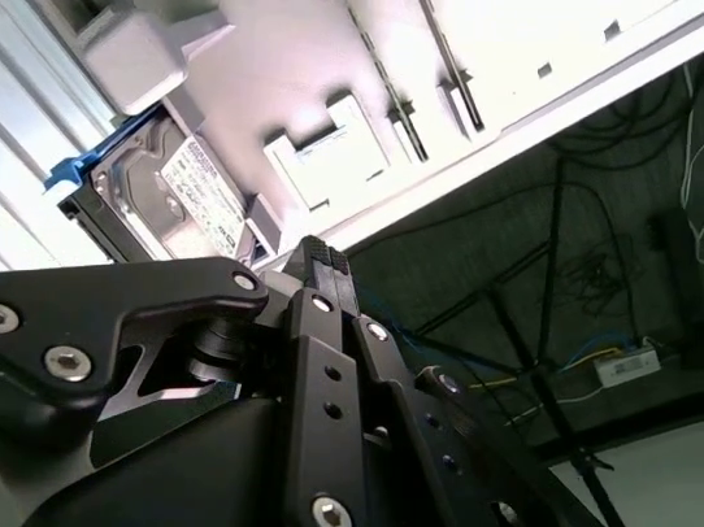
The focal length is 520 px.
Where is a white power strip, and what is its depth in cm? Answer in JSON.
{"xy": [621, 369], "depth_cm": 143.5}
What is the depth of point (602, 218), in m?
1.23
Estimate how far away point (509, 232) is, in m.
1.26
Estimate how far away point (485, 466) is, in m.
0.10
